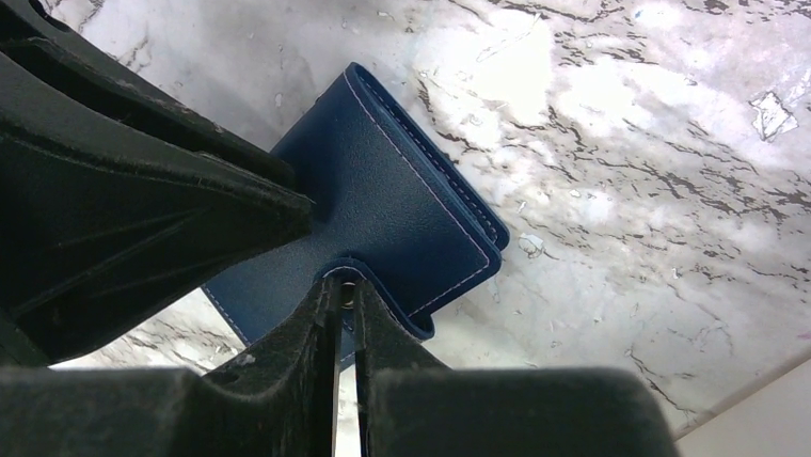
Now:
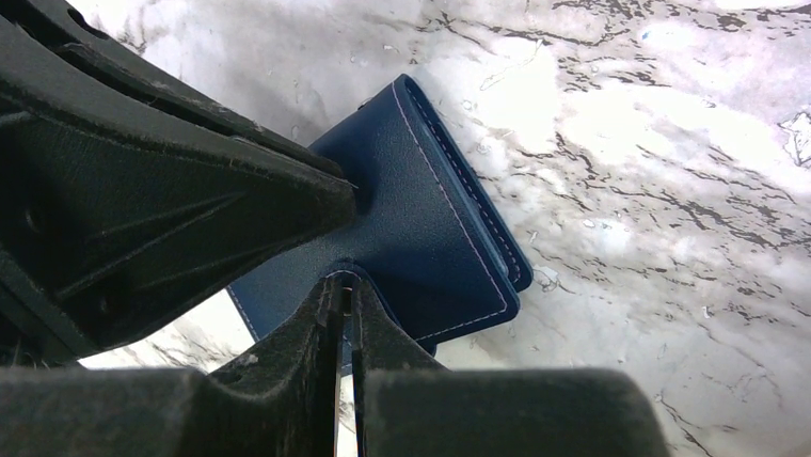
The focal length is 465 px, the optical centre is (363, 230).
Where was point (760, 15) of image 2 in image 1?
[741, 0]
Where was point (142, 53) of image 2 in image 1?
[99, 11]
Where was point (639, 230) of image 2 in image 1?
[621, 199]
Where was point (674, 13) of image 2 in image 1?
out of view
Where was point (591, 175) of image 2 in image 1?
[580, 147]
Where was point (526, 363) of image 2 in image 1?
[510, 328]
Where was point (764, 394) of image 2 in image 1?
[718, 344]
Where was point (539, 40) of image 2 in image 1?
[537, 13]
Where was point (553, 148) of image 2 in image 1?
[545, 121]
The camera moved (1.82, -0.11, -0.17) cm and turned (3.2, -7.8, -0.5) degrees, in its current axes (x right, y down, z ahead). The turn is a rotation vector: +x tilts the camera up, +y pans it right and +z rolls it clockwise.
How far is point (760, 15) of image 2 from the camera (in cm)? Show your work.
Match in image 1: (741, 0)
Lens distortion: small
Corrected for the turn = (741, 0) rotated by (-3.2, 7.8, 0.5) degrees = (849, 7)
Disparity in x = 849 - 760 = 89 px
Pixels from centre = 849 - 363 = 486 px
Depth = (focal length × move right - pixels from centre × move ahead) / disparity = (465 × 1.82 - 486 × (-0.17)) / 89 = (846.3 - (-82.62)) / 89 = 928.92 / 89 = 10.4 cm
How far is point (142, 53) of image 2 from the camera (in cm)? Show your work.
Match in image 1: (99, 11)
Lens distortion: small
Corrected for the turn = (99, 11) rotated by (-3.2, 7.8, 0.5) degrees = (184, 53)
Disparity in x = 184 - 142 = 42 px
Pixels from centre = 184 - 363 = -179 px
Depth = (focal length × move right - pixels from centre × move ahead) / disparity = (465 × 1.82 - (-179) × (-0.17)) / 42 = (846.3 - 30.43) / 42 = 815.87 / 42 = 19.4 cm
